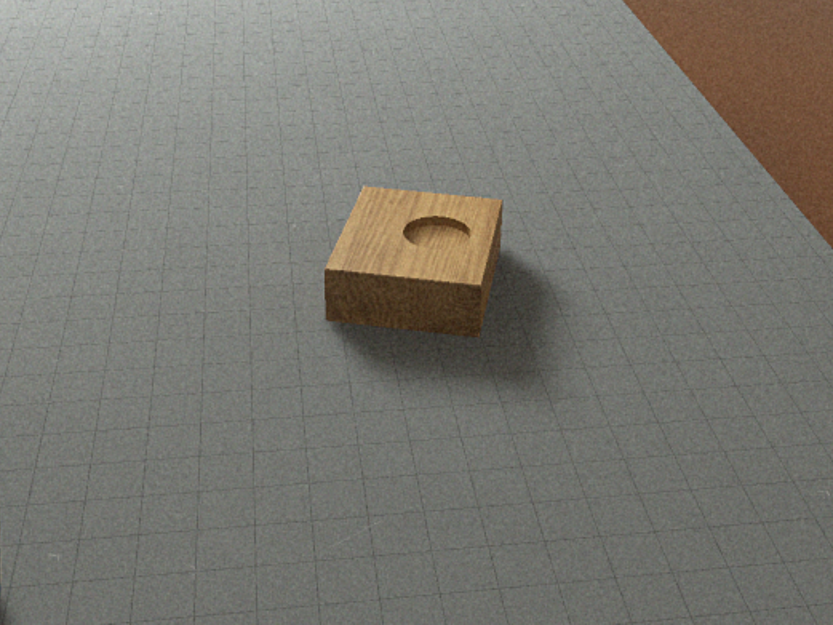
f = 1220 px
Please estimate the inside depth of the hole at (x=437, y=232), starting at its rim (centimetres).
0.5

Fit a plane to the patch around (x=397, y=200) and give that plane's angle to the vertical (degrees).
90

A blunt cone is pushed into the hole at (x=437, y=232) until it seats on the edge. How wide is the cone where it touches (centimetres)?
3.2

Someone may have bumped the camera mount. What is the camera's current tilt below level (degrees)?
33

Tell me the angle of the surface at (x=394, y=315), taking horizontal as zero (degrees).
90

